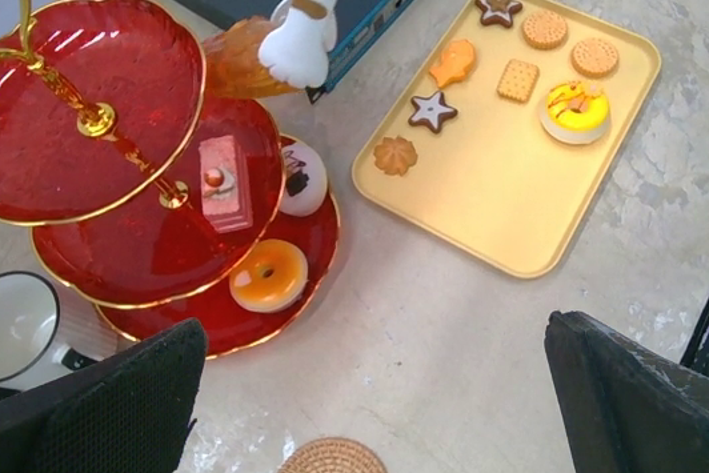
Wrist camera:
Should someone push the glazed donut rightward, as the camera sees it, to bring it within the gripper's reach?
Yes
To drag the white mug away from the white pastry located at column 301, row 177, should I pull it leftward in the picture?
Yes
If your gaze crosses the photo side to side and lands on the glazed donut later than the white mug, which edge is it heading toward, right or left?
Right
Without any mirroring error, which side of the gripper does the brown-and-white pastry located at column 295, row 37 show up on in the camera image, left or right?
Left
